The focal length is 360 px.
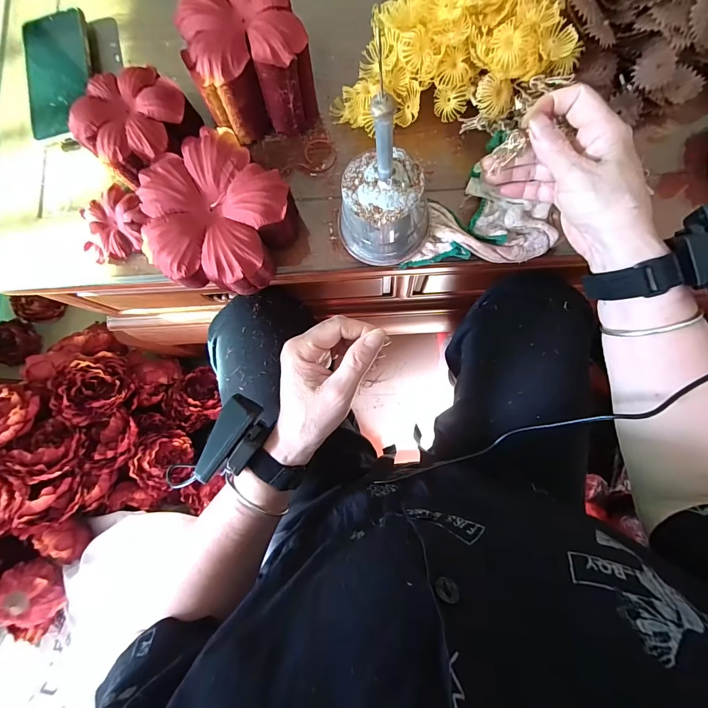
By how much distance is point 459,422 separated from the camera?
1.454 ft

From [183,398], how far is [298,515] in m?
0.450

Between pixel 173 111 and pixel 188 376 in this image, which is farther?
pixel 188 376

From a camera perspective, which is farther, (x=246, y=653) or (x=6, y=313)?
(x=6, y=313)

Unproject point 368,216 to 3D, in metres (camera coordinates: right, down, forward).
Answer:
(0.013, -0.113, 0.291)

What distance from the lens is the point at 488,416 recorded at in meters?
0.409

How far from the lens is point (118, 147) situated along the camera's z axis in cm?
33.3

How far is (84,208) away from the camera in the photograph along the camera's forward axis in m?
0.380

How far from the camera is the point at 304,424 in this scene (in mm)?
281

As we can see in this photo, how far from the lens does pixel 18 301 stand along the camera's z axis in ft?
2.787

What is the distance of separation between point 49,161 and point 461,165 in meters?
0.453

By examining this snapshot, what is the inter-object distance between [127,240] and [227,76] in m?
0.189

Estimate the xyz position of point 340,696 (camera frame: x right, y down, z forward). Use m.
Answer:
(-0.006, 0.147, 0.155)

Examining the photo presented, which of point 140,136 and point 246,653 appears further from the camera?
point 140,136

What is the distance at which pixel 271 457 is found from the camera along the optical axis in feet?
0.964

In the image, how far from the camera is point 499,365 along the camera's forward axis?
15.74 inches

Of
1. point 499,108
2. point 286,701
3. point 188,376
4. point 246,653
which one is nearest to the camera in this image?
point 286,701

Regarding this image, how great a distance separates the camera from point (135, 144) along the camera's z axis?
0.331 meters

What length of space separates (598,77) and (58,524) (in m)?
0.955

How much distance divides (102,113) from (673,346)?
522 mm

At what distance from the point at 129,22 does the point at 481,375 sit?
583 millimetres

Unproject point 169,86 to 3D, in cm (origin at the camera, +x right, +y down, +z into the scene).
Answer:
(-17.4, -25.4, 33.6)

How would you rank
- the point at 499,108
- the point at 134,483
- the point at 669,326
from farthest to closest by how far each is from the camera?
1. the point at 134,483
2. the point at 499,108
3. the point at 669,326
